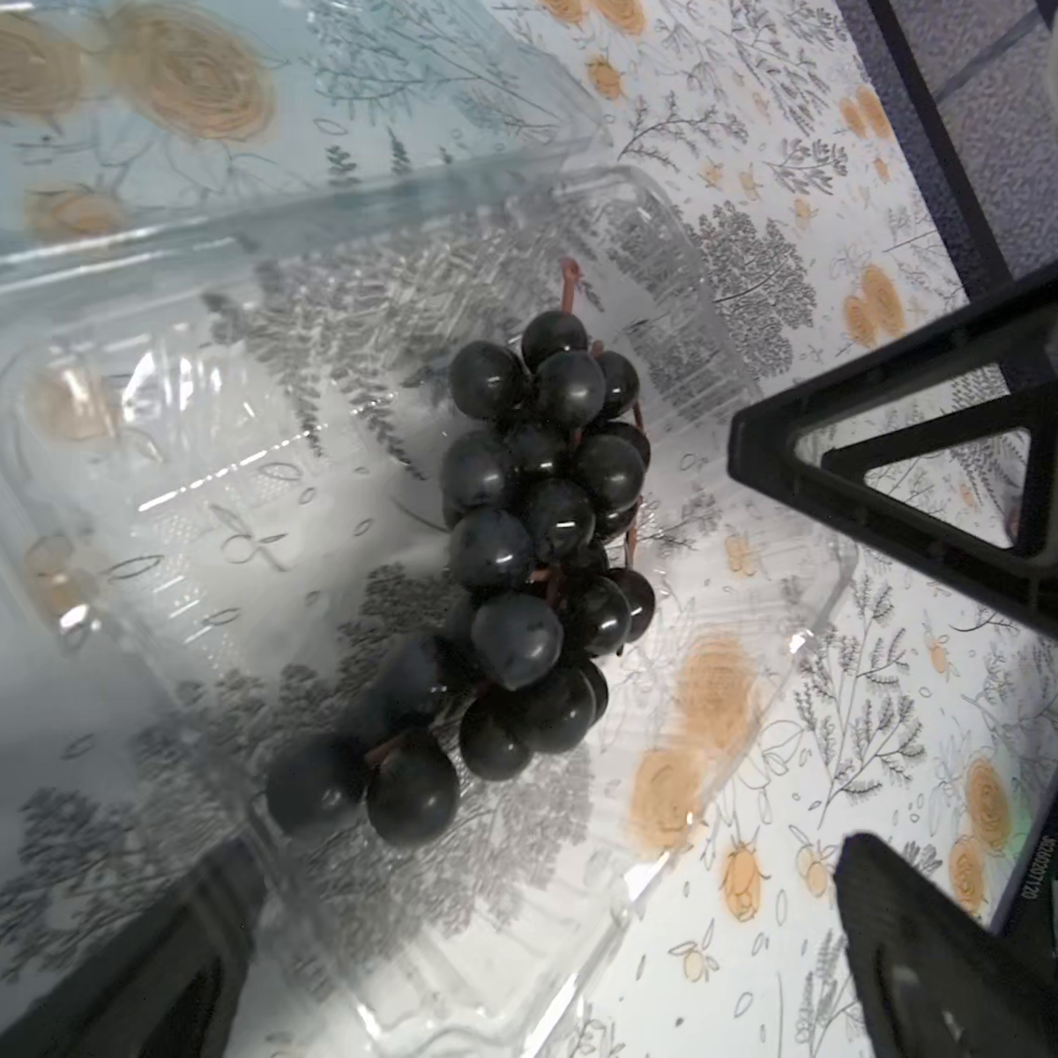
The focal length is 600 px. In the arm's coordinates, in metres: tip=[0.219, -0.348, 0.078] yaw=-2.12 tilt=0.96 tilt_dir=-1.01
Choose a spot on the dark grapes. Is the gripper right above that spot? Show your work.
Dark grapes: pixel (547, 549)
Where the gripper would land: (449, 839)
Gap right in the picture ~ 0.018 m
Gap up in the picture ~ 0.059 m
Picture right, in the arm's axes = (cos(yaw), sin(yaw)) = (cos(-2.12), sin(-2.12)) = (-0.522, -0.853)
Picture up, in the arm's axes = (-sin(yaw), cos(yaw)) = (0.853, -0.522)
Move = gap right * picture right + gap up * picture up = 0.018 * (-0.522, -0.853) + 0.059 * (0.853, -0.522) = (0.041, -0.046) m
Target = tip + move = (0.219, -0.348) + (0.041, -0.046) = (0.260, -0.394) m
Distance to move = sqrt(0.041**2 + (-0.046)**2) = 0.062 m
Lined up (within 0.02 m)? 0.062 >= 0.02, so no
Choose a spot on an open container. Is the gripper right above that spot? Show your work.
Open container: pixel (69, 514)
Where the gripper would land: (449, 839)
Gap right in the picture ~ -0.077 m
Gap up in the picture ~ 0.059 m
Picture right, in the arm's axes = (cos(yaw), sin(yaw)) = (cos(-2.12), sin(-2.12)) = (-0.522, -0.853)
Picture up, in the arm's axes = (-sin(yaw), cos(yaw)) = (0.853, -0.522)
Move = gap right * picture right + gap up * picture up = -0.077 * (-0.522, -0.853) + 0.059 * (0.853, -0.522) = (0.091, 0.035) m
Target = tip + move = (0.219, -0.348) + (0.091, 0.035) = (0.310, -0.313) m
Distance to move = sqrt(0.091**2 + 0.035**2) = 0.097 m
Lined up (within 0.02 m)? 0.097 >= 0.02, so no
